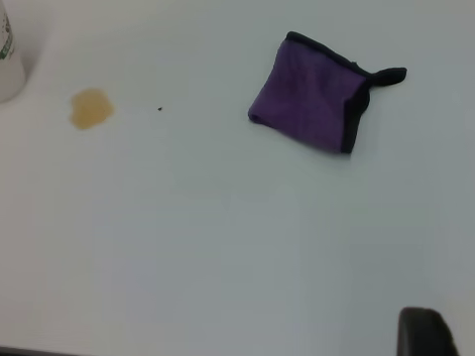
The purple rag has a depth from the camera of 0.594m.
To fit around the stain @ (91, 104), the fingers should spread 0.039m.
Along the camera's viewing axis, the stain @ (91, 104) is 0.598m out.
